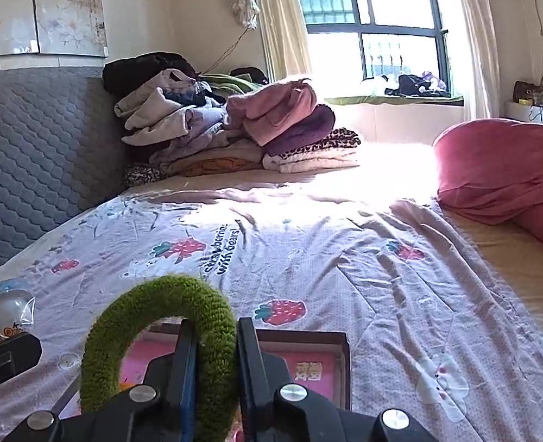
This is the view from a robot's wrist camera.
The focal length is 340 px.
Question: How much extra depth does point (169, 174) have over point (188, 370)? No need to be exact.
Answer: 127 cm

Question: How much extra depth does point (139, 115) have over point (398, 329)? No need to be exact.
Answer: 86 cm

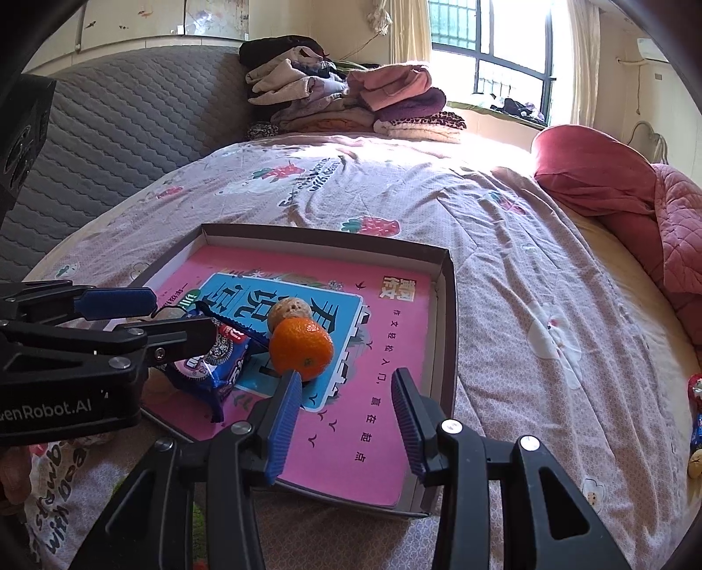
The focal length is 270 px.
Question: How much extra depth does point (256, 266) have over point (359, 473)? No need to be exact.
Answer: 15 cm

Question: How much extra depth does point (421, 191) have over point (410, 504)? No need to be exact.
Answer: 31 cm

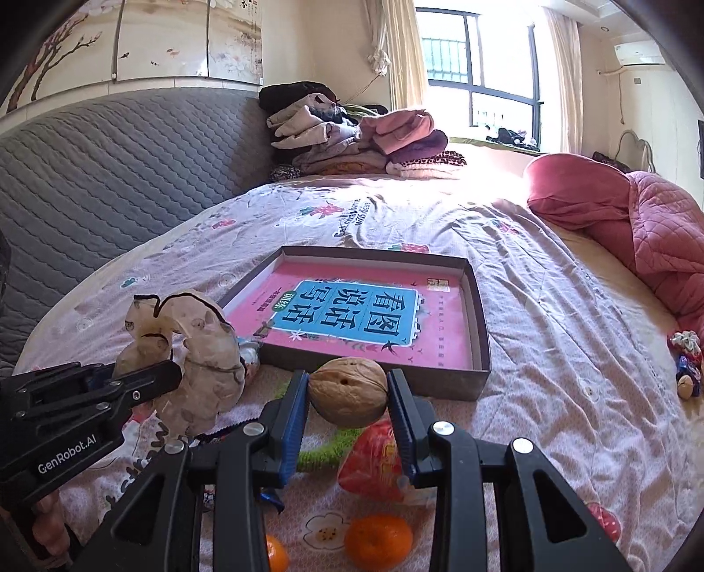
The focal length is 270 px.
Question: How much extra depth does point (150, 447) have over point (407, 509)? No need to be exact.
Answer: 3 cm

